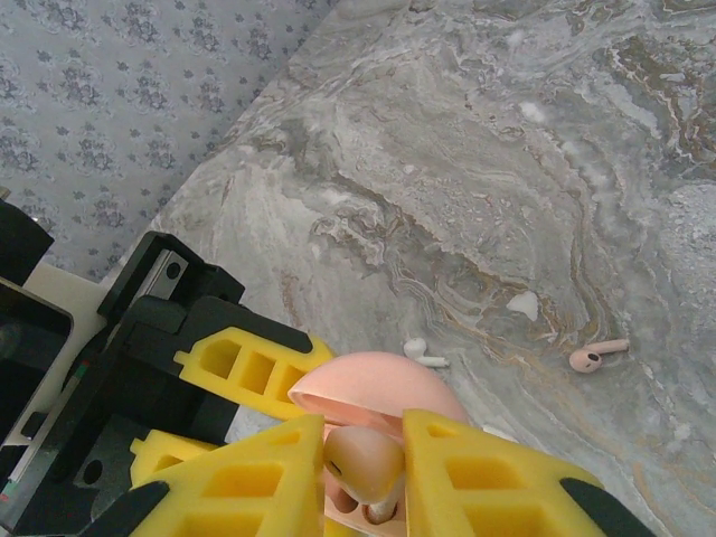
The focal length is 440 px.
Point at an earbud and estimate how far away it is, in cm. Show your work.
Pixel: (585, 360)
Edges: (571, 367), (626, 340)
Apparent span = √((626 − 571)² + (367 − 340)²) = 61 px
Physical span ≈ 3.4 cm
Distance from the camera = focal length × physical span / apparent span = 440 × 3.4 / 61 = 24.5 cm
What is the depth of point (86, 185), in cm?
60.5
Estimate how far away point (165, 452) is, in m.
0.12
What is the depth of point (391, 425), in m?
0.10
